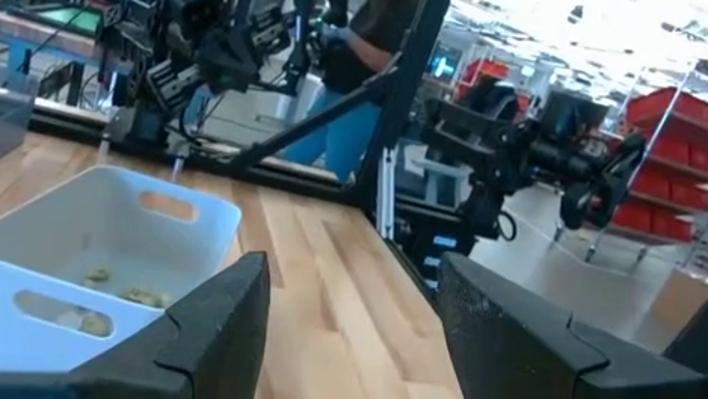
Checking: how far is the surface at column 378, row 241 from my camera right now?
About 72.9 cm from the camera.
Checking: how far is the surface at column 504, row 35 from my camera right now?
About 428.0 cm from the camera.
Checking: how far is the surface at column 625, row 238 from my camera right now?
About 385.5 cm from the camera.
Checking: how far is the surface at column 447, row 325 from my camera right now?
About 10.0 cm from the camera.
